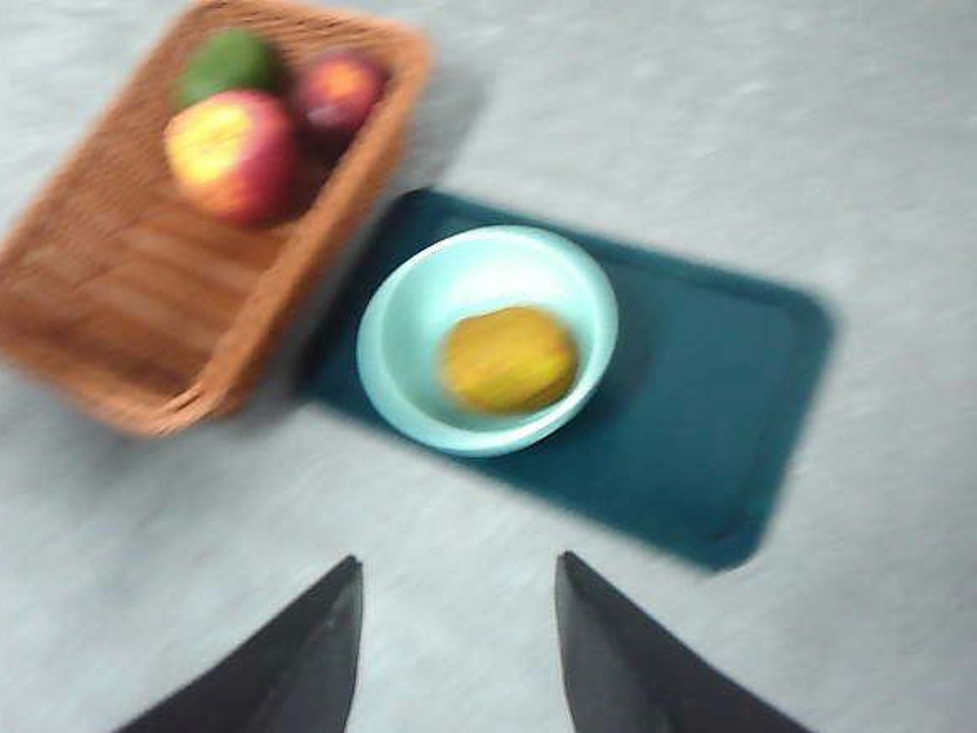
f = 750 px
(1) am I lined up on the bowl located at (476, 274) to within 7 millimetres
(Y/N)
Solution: N.
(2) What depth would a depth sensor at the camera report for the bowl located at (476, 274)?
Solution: 409 millimetres.
